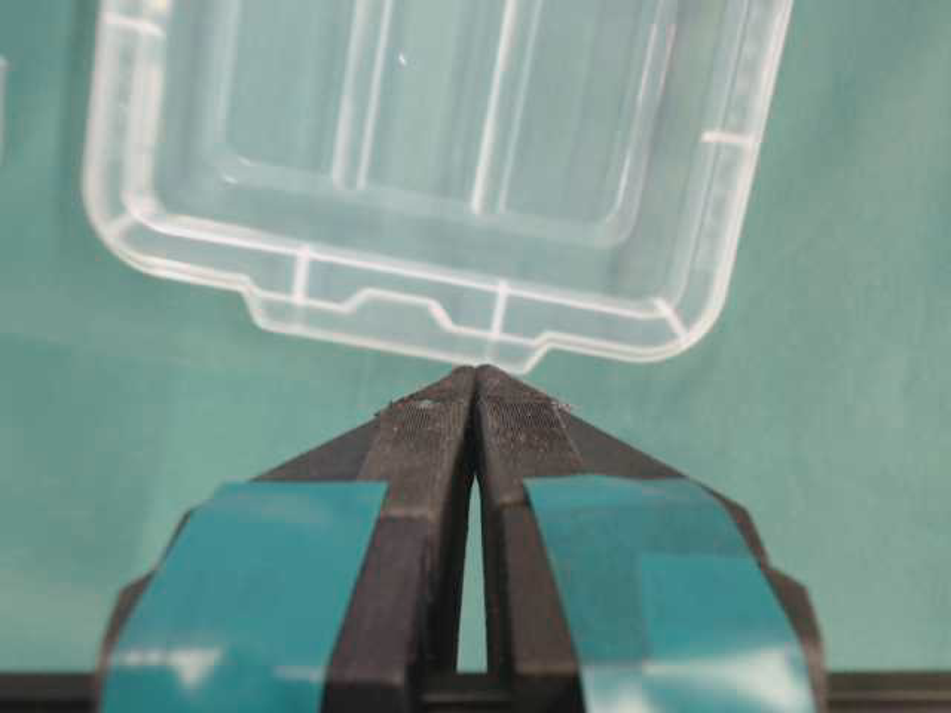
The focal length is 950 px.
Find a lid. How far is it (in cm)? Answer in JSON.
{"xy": [502, 181], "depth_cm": 29.8}
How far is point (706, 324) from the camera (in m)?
0.30
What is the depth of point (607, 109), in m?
0.29
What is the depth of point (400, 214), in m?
0.30
